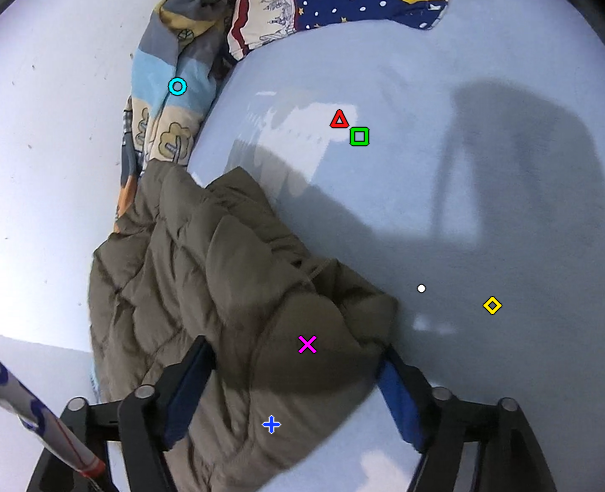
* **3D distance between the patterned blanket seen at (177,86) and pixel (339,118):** 459mm.
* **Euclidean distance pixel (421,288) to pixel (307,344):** 61mm.
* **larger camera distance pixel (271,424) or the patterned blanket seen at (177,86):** The patterned blanket seen at (177,86).
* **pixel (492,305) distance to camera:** 86mm.
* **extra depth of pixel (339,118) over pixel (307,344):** 89mm.
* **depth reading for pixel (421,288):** 114mm.
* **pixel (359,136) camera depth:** 167mm.
